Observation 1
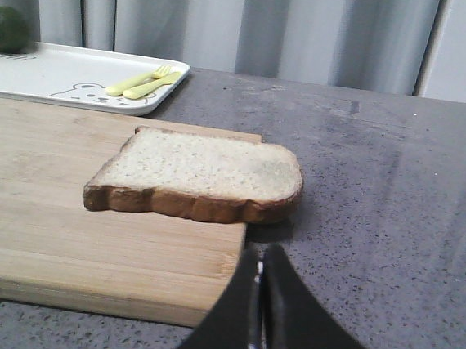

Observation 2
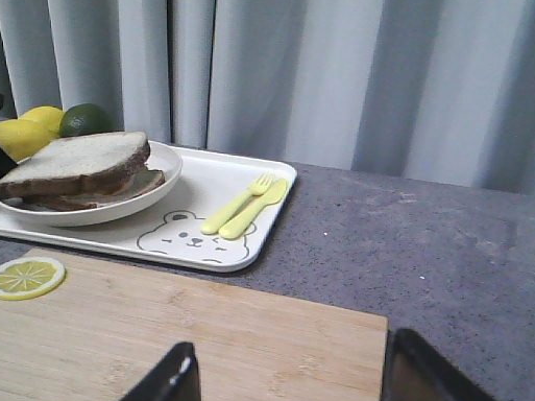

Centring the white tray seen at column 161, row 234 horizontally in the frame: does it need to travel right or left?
Right
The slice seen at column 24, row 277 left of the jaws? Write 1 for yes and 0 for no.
1
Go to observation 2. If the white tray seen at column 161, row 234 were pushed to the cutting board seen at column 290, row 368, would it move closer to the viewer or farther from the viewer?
Closer
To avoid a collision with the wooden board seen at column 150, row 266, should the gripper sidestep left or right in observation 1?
Right
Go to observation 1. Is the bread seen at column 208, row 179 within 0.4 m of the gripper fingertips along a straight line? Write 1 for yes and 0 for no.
1
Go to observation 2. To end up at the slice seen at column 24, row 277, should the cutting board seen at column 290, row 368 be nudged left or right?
Left
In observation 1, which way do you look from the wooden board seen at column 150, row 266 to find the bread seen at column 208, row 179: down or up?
Up
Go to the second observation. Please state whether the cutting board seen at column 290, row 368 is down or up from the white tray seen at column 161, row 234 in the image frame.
Down
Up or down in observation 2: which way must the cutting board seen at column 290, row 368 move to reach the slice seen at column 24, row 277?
Up
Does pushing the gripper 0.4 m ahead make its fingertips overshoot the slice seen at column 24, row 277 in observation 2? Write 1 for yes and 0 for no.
1
